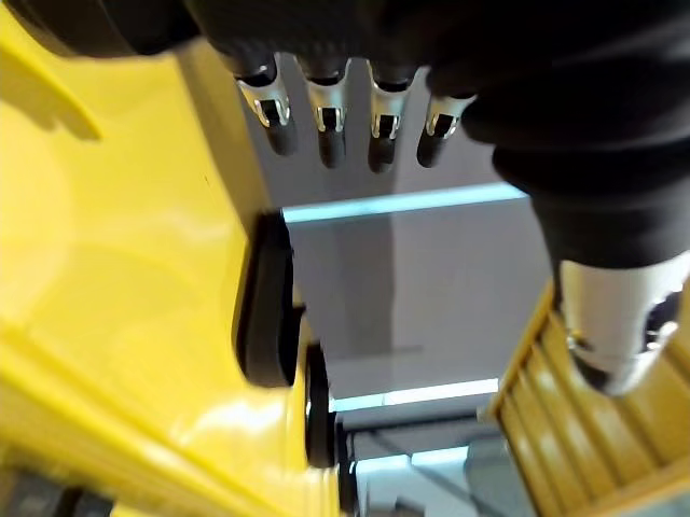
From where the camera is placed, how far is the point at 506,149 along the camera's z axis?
6.5 cm

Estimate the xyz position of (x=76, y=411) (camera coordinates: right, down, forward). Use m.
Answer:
(-0.067, 0.032, 0.082)

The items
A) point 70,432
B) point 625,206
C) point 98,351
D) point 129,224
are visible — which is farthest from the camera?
point 129,224

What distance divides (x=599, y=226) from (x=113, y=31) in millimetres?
159

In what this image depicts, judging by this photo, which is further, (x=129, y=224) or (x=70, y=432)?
(x=129, y=224)

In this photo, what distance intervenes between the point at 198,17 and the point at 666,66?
8.5 centimetres

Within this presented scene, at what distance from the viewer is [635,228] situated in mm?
61

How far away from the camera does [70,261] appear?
120 mm

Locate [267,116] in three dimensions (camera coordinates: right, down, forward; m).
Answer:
(-0.052, -0.101, 0.208)

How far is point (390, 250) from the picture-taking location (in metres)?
0.894

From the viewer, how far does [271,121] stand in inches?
8.34

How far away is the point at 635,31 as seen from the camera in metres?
0.068

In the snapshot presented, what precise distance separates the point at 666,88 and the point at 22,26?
17.3 centimetres

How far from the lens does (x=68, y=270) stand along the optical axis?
0.390 ft

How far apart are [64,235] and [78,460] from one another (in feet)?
0.247

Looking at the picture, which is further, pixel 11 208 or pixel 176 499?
pixel 176 499

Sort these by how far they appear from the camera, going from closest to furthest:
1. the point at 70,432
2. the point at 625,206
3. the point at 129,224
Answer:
the point at 625,206 → the point at 70,432 → the point at 129,224

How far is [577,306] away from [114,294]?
16.7 cm

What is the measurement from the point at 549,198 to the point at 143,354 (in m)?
0.163

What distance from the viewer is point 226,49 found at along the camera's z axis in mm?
77

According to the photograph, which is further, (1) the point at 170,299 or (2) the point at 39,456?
(1) the point at 170,299

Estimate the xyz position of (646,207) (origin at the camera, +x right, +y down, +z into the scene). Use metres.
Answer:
(0.049, -0.012, 0.057)

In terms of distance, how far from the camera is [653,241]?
0.203ft
